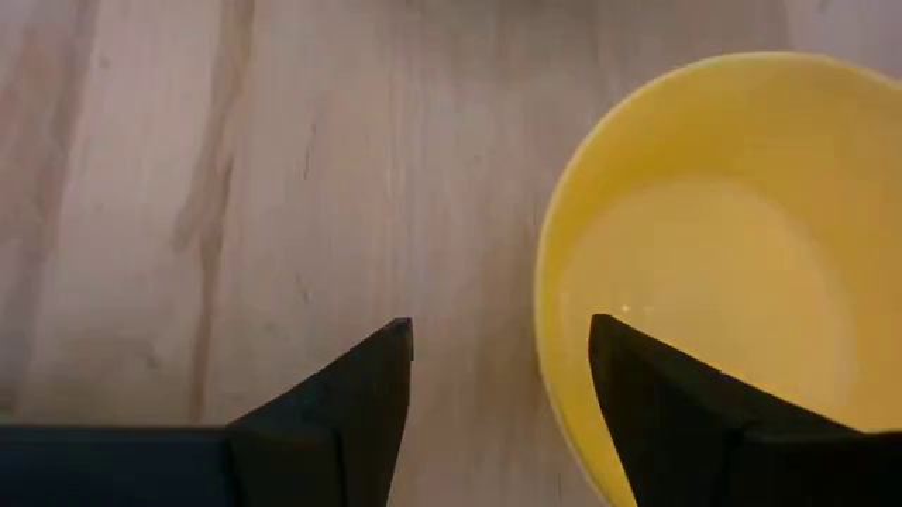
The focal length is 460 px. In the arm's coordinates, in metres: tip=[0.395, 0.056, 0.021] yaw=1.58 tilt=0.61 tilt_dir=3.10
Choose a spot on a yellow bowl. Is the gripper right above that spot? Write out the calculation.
Yellow bowl: pixel (722, 231)
Spot straight below the gripper: (486, 341)
Offset right in the picture ≈ 0.073 m
Offset up in the picture ≈ 0.033 m
Picture right, in the arm's axes = (cos(yaw), sin(yaw)) = (cos(1.58), sin(1.58)) = (-0.009, 1.000)
Picture up, in the arm's axes = (-sin(yaw), cos(yaw)) = (-1.000, -0.009)
Move = offset right × picture right + offset up × picture up = 0.073 × (-0.009, 1.000) + 0.033 × (-1.000, -0.009) = (-0.034, 0.073) m
Goal = tip + move = (0.395, 0.056) + (-0.034, 0.073) = (0.361, 0.129) m
Distance to move = √((-0.034)² + 0.073²) = 0.081 m
Lined up (within 0.02 m)? 0.081 ≥ 0.02, so no
